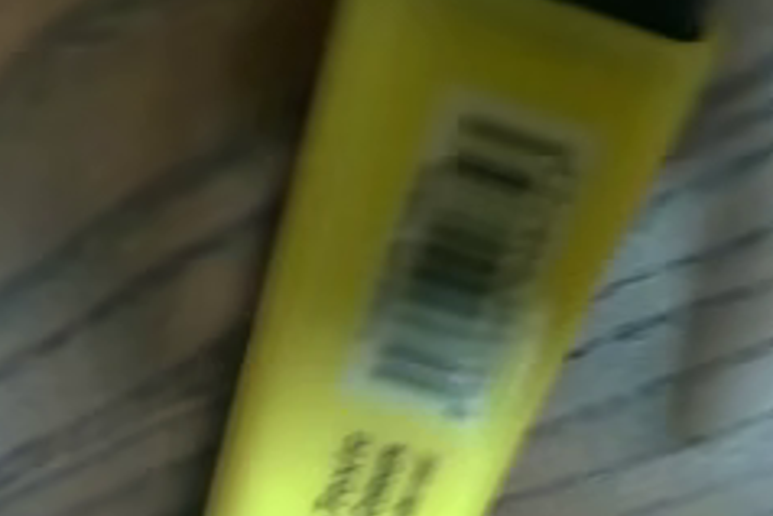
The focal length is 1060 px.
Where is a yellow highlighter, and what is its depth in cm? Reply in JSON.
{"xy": [518, 53], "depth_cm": 7.5}
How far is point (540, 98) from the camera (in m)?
0.076
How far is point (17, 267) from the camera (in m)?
0.107
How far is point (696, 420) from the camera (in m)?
0.109
